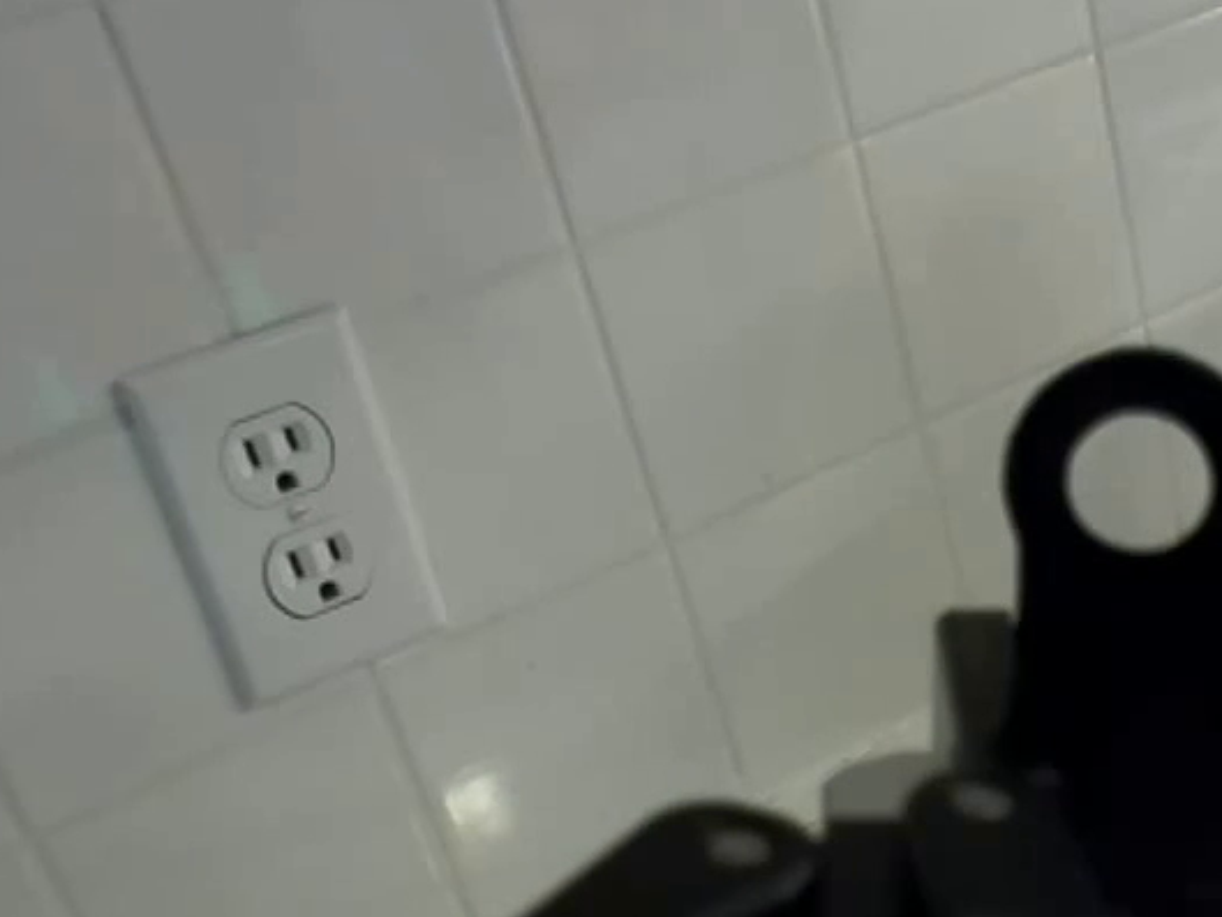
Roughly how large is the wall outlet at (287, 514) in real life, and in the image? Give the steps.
True size ≈ 11.1 cm
Endpoints: (226, 344), (343, 666)
Apparent size = √((343 - 226)² + (666 - 344)²) = 343 px
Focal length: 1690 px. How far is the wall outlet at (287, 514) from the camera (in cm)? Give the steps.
Depth = focal length · true size / apparent size = 1690 · 11.1 / 343 = 54.7 cm
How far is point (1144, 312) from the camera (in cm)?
69.2
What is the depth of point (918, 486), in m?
0.656
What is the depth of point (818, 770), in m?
0.664
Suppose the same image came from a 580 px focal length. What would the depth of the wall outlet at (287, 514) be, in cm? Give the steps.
Depth = focal length · true size / apparent size = 580 · 11.1 / 343 = 18.8 cm
